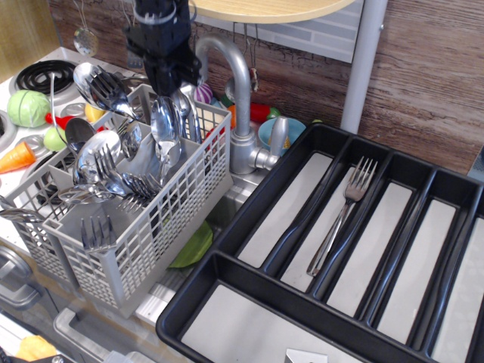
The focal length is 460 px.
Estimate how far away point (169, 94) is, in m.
0.526
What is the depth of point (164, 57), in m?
0.481
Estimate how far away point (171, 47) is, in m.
0.480
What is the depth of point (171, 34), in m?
0.467
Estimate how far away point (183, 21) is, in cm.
47.5
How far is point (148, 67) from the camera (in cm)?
50.6
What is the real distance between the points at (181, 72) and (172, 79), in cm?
1.3
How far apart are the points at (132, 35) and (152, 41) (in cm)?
3.8
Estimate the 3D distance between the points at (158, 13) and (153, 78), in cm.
9.3
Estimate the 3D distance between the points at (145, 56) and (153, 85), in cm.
3.9
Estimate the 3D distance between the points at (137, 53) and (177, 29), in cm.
6.7
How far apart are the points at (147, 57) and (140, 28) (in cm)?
3.4
